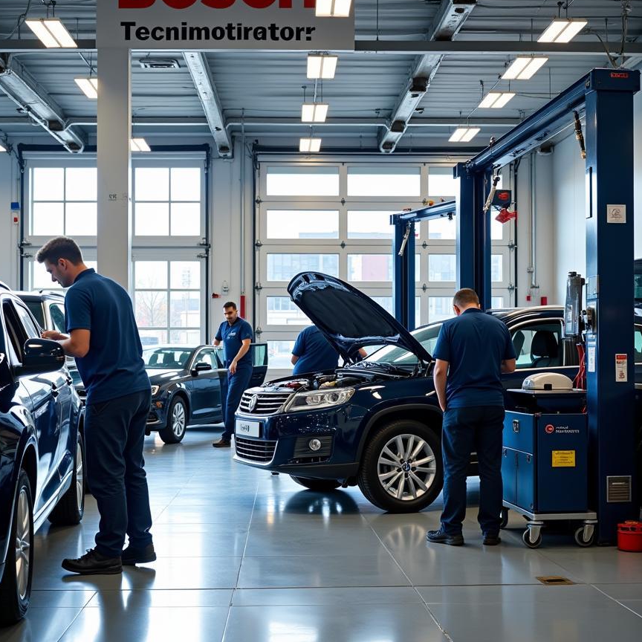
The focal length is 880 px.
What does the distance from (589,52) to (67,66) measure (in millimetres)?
8988

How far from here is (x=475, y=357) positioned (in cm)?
583

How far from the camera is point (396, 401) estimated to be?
6953 millimetres

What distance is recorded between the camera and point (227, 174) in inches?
803

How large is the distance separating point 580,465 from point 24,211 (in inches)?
677

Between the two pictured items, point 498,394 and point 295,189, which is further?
point 295,189

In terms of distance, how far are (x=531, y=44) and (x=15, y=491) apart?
10939mm

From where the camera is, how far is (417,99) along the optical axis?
16.2 meters

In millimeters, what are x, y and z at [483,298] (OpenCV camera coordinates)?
(1823, -255, 9821)

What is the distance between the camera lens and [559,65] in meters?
15.8

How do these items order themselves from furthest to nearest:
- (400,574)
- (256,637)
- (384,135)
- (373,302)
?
1. (384,135)
2. (373,302)
3. (400,574)
4. (256,637)

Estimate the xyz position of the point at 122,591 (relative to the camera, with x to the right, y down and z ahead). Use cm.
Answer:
(-106, 145, 470)

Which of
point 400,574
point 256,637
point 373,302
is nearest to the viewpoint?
point 256,637

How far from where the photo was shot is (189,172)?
20.5 m

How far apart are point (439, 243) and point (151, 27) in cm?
1332

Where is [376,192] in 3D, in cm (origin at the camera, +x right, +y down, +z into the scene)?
(129, -298, 2034)

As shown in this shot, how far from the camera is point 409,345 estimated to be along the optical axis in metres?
7.04

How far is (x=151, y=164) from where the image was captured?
2040 centimetres

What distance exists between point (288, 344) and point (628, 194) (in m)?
14.6

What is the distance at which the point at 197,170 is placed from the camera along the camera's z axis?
2046 cm

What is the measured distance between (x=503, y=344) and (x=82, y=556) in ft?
9.90

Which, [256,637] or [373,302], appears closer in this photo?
[256,637]

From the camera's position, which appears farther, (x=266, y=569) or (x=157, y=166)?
(x=157, y=166)
